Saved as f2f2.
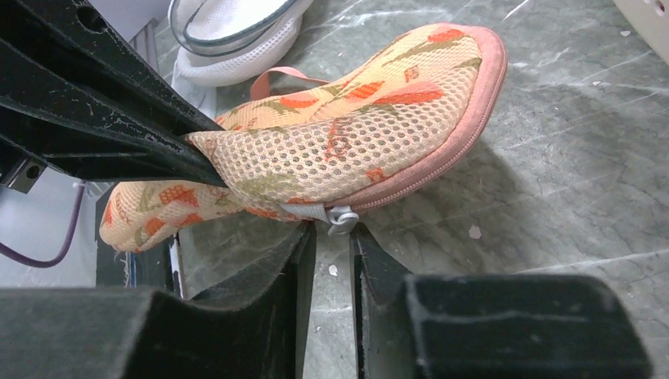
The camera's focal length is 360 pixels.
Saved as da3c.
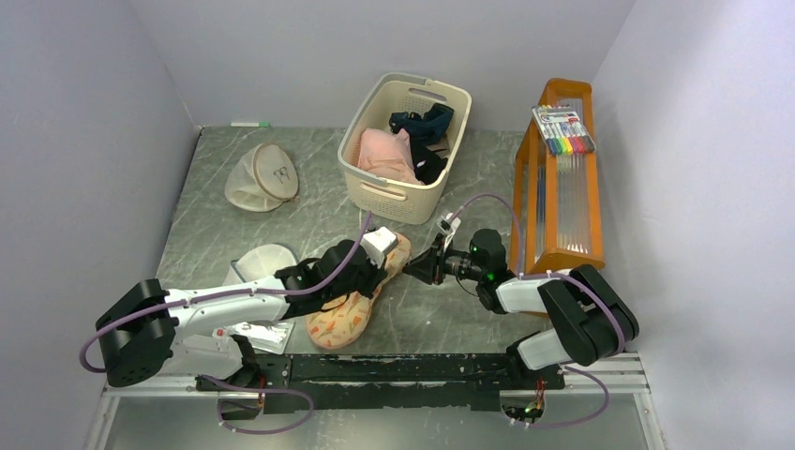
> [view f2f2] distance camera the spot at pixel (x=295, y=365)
It's 83 mm away.
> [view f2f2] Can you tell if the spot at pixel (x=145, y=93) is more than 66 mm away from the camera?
yes
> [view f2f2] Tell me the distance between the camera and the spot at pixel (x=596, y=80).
I'd say 195 mm.
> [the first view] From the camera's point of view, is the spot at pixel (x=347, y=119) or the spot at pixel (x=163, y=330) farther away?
Looks like the spot at pixel (x=347, y=119).
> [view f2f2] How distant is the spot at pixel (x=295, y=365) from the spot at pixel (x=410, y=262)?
That's roughly 141 mm.
